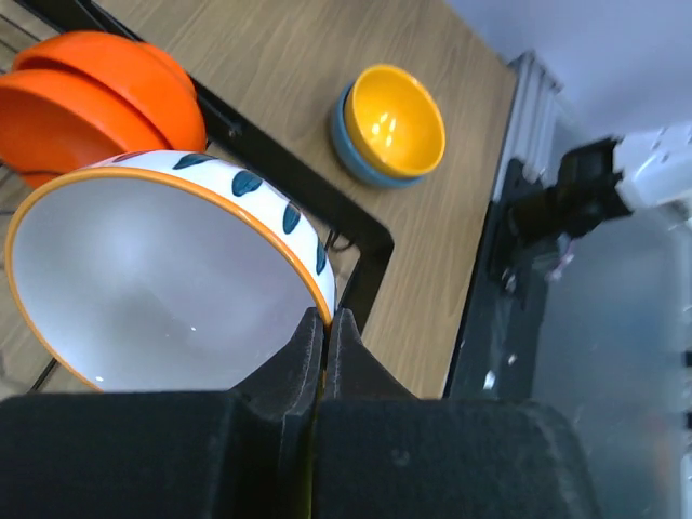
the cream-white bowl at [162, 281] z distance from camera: 171 mm
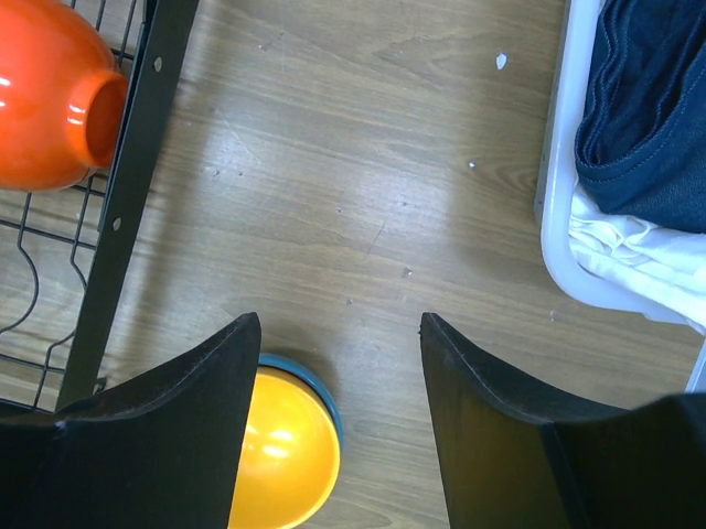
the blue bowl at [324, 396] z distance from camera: 289 mm
